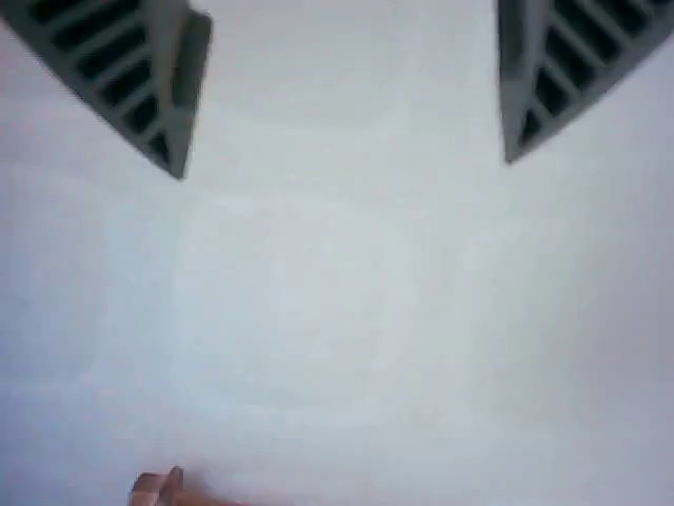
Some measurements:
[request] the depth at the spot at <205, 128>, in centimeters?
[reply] 21.8 cm.
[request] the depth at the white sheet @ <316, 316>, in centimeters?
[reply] 22.3 cm.
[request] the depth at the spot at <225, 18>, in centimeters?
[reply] 21.3 cm.
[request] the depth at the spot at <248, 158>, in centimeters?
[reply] 21.8 cm.
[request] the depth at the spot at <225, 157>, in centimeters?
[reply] 21.8 cm.
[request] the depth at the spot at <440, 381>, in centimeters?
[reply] 22.2 cm.
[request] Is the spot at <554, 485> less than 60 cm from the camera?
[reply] Yes.
